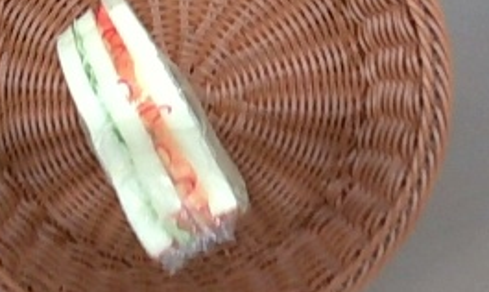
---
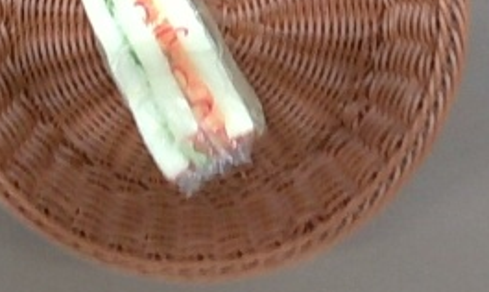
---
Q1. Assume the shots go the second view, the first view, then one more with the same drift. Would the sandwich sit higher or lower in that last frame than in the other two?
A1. Lower.

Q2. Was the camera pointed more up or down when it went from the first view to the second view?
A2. Down.

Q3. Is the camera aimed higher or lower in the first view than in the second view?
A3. Higher.

